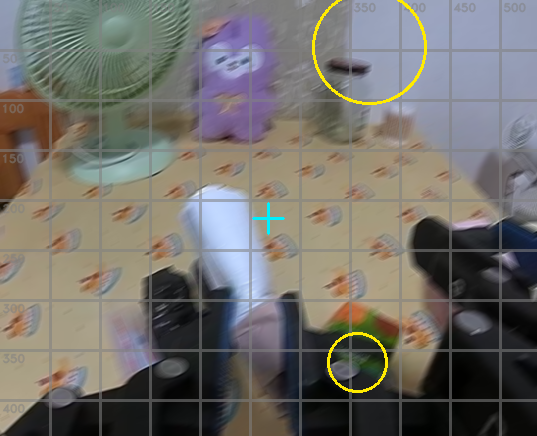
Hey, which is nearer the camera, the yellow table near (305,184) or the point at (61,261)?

The point at (61,261).

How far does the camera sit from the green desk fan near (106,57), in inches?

About 13.3in.

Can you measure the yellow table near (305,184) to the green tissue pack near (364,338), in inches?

About 10.7in.

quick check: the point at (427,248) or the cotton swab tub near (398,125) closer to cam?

The point at (427,248).

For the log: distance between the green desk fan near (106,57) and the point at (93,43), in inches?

About 0.9in.

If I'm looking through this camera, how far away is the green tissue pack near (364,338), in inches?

About 10.0in.

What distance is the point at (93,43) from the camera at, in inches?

About 12.6in.

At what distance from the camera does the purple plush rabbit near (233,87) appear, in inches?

About 21.8in.

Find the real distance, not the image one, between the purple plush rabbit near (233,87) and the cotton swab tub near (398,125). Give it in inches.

About 12.0in.

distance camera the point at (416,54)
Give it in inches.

About 25.9in.

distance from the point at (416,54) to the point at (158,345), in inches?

About 28.6in.

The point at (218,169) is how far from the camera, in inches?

About 20.2in.

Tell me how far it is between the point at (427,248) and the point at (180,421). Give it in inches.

About 3.8in.

